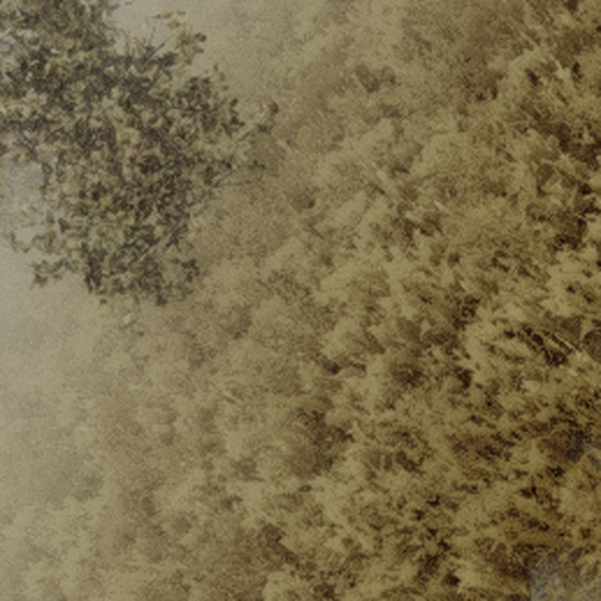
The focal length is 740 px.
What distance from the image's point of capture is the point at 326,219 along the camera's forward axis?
6846mm

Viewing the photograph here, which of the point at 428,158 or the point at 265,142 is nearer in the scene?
the point at 428,158

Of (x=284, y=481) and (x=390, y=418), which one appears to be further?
(x=284, y=481)

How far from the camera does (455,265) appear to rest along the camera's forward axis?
4895 millimetres

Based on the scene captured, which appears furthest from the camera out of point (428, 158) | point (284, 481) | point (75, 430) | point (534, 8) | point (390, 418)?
point (75, 430)

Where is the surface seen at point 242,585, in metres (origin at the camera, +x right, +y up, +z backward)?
(-0.40, -1.99, -5.10)

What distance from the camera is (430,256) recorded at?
525 centimetres

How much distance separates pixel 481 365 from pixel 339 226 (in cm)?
260

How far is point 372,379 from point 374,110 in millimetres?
3310

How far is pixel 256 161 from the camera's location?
7575 mm

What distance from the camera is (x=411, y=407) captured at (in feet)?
14.3

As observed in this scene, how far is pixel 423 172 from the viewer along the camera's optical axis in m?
5.66

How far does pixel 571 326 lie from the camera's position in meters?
4.21

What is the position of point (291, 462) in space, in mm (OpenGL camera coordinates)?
(-70, -1223, -5519)

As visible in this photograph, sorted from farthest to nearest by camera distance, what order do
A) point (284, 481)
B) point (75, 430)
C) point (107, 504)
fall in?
point (75, 430) → point (107, 504) → point (284, 481)

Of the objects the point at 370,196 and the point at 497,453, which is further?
the point at 370,196

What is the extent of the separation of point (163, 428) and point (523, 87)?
180 inches

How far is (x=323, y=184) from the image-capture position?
6.90 m

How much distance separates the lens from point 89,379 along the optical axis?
28.8ft

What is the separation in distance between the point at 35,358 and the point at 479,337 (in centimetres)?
1008

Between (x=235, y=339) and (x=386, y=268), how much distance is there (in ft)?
9.99

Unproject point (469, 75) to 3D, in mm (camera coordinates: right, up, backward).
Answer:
(1493, 1975, -6614)

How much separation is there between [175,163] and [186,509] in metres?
3.30
